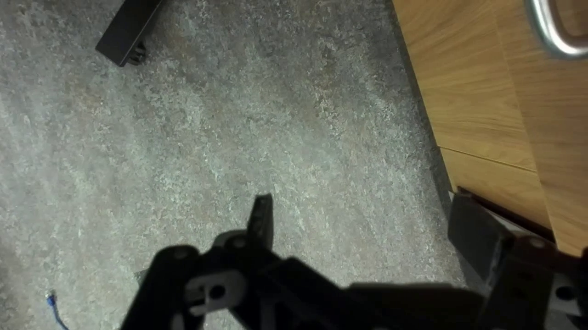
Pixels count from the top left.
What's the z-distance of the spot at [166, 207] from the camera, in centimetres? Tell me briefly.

It's 94.0 cm away.

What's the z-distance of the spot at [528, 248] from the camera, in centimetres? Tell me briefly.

It's 11.2 cm away.

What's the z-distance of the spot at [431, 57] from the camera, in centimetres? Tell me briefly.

It's 66.6 cm away.

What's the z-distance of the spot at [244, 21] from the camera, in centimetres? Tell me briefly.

It's 87.0 cm away.

